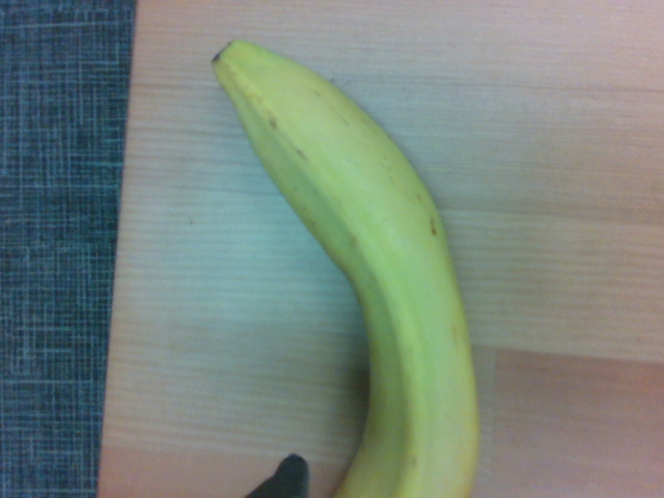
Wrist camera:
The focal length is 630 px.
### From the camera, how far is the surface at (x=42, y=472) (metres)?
I'd estimate 0.653 m.

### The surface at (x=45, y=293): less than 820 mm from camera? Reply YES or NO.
YES.

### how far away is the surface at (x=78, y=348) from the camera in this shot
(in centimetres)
Close to 65.2 cm.

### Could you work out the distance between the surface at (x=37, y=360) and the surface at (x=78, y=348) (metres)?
Looks like 0.041 m.

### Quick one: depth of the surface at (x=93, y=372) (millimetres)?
654 mm from the camera.

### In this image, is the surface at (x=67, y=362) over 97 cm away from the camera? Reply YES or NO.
NO.

